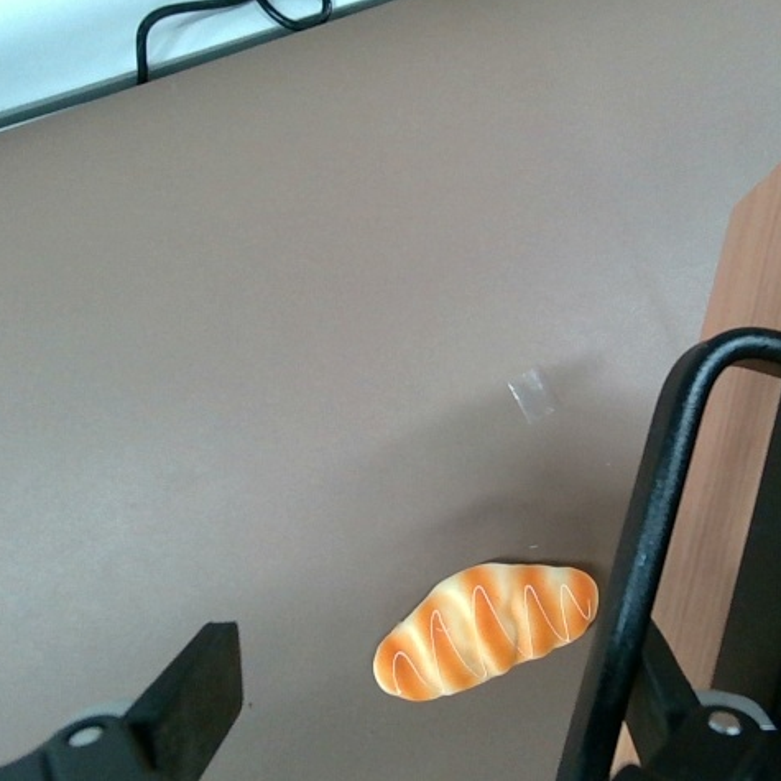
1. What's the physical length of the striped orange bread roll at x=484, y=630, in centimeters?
13.7 cm
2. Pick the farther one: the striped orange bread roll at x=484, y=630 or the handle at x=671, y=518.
the striped orange bread roll
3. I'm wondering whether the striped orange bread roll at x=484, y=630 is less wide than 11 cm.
yes
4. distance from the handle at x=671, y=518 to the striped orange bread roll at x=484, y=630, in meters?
0.259 m
